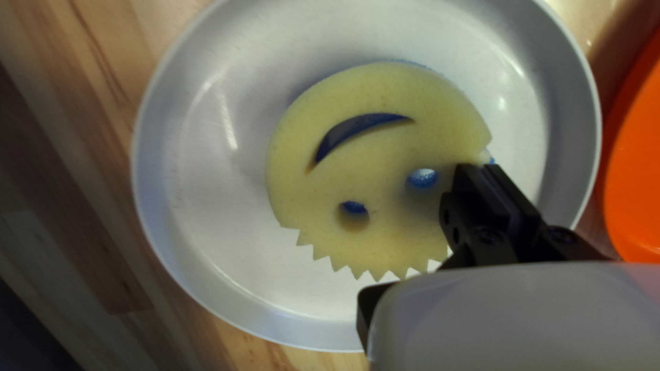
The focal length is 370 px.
Tell me which of the smiling round sponge at column 371, row 165 and the plate at column 162, row 165 sits nearer to the lens.
Answer:
the smiling round sponge
Tell me if the spot at column 62, row 160 is nearer to the camera than 30 centimeters. Return a boolean.
Answer:
true
In this picture, how far from the camera is the spot at column 466, row 124?
Answer:
around 14.2 centimeters
Quick one: depth of the spot at column 112, row 279?
Answer:
around 25.0 centimeters
distance camera the spot at column 253, row 238
Answer:
around 23.7 centimeters
Depth to the spot at column 430, row 150, please.
Answer:
around 14.7 centimeters
